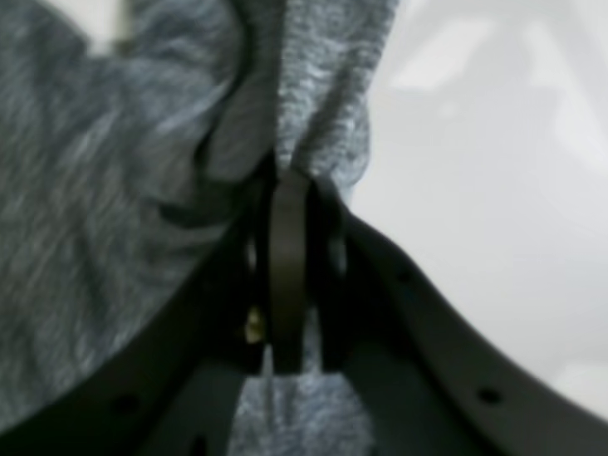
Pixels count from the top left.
Q1. Compute the depth of the spot at pixel (540, 141) in camera coordinates.
A1. 6.4 inches

Q2. Q: distance between the spot at pixel (443, 116) and the spot at pixel (540, 141)?
A2. 1.4 inches

Q3. What's the distance to the spot at pixel (555, 201) from the camera position?
A3. 6.5 inches

